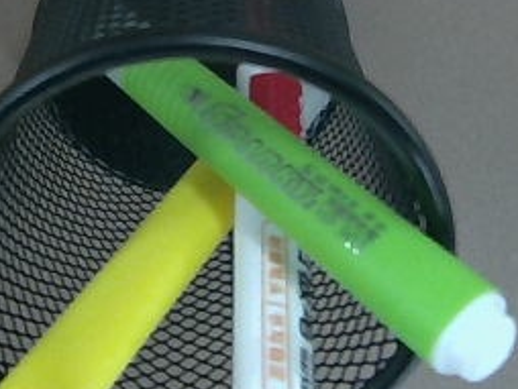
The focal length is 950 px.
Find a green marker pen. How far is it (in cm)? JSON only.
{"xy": [445, 310], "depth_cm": 13.3}
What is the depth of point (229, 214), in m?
0.18
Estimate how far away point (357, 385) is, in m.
0.17
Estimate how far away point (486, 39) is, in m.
0.25
